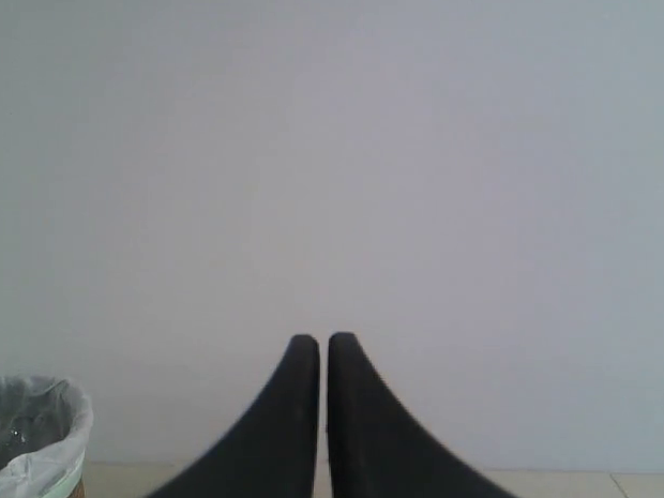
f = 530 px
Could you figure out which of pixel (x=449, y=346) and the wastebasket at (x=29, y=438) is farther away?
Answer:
pixel (x=449, y=346)
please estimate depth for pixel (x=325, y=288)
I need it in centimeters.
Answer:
around 78.2 cm
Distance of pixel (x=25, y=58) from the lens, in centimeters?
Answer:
around 71.6 cm
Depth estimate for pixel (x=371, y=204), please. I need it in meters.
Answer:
around 0.743 m
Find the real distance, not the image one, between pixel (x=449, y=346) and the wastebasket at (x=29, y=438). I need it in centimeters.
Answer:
around 55.9 cm
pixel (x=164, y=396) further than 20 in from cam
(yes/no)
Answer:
yes
